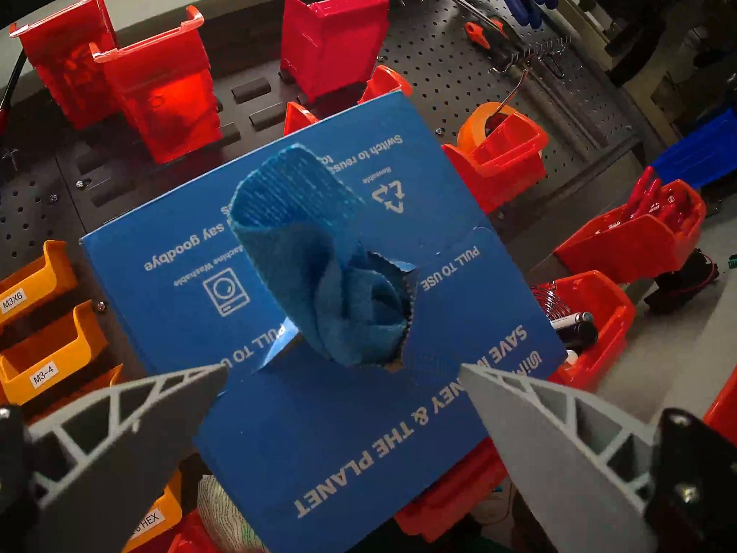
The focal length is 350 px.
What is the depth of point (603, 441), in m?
0.07
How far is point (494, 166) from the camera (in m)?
0.30
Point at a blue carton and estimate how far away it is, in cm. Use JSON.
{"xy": [318, 447], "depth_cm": 14.9}
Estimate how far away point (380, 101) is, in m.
0.19
